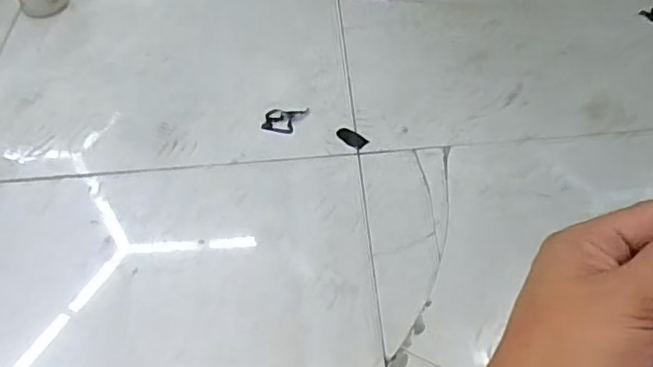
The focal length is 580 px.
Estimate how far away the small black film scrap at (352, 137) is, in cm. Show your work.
Opposite edges: (338, 129), (364, 146)
Physical size ≈ 4.6 cm
Size in pixels = √((364 − 338)² + (146 − 129)²) = 31 px
Distance from the camera = focal length × physical size / size in pixels = 580 × 4.6 / 31 = 86.1 cm
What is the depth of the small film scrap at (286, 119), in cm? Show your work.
Opposite edges: (264, 114), (308, 113)
Physical size ≈ 6.6 cm
Size in pixels = √((308 − 264)² + (114 − 113)²) = 44 px
Distance from the camera = focal length × physical size / size in pixels = 580 × 6.6 / 44 = 87.0 cm
